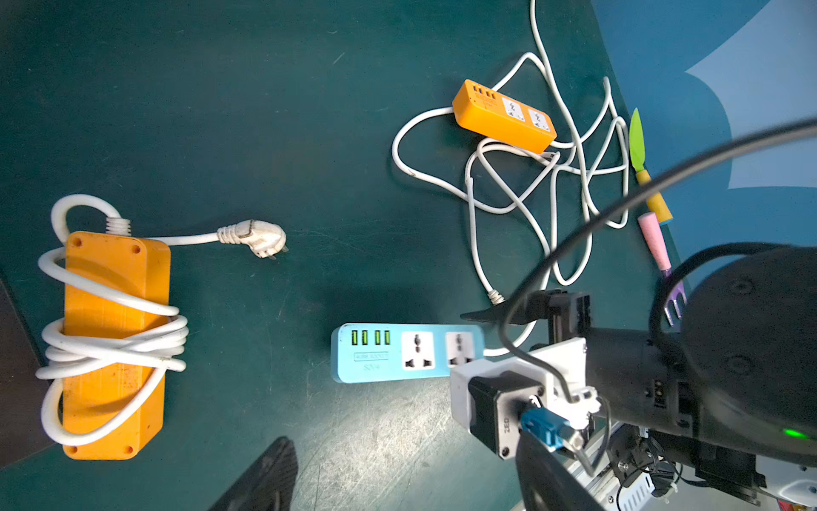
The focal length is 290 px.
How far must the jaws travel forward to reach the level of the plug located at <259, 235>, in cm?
Approx. 18.7 centimetres.
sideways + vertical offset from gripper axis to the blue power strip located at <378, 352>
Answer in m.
You'd move 0.022 metres left and 0.091 metres down.
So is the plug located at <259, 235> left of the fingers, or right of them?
I'm going with left.
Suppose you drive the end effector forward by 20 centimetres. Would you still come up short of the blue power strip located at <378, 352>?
No
